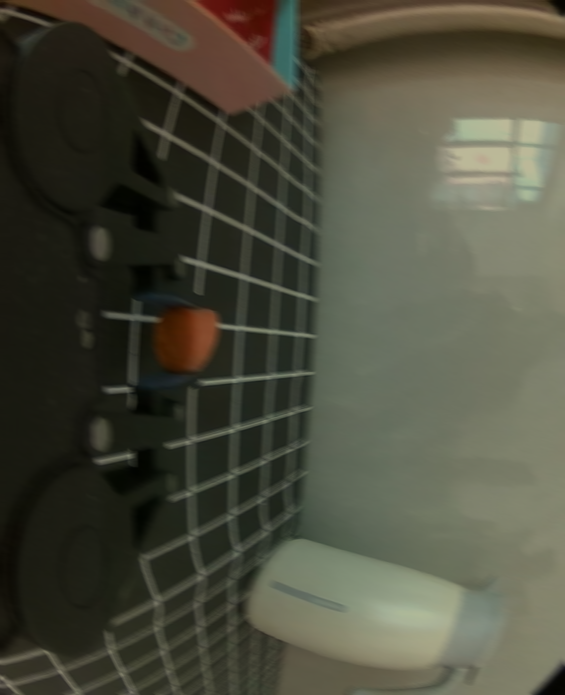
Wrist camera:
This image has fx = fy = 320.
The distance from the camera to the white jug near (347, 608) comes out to 0.21 meters.
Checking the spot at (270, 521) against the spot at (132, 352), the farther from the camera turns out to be the spot at (270, 521).
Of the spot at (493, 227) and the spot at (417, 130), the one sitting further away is the spot at (417, 130).
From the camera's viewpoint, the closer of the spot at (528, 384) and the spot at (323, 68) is the spot at (528, 384).
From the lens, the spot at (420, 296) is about 0.31 meters away.
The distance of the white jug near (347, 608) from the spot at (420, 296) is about 0.32 meters.
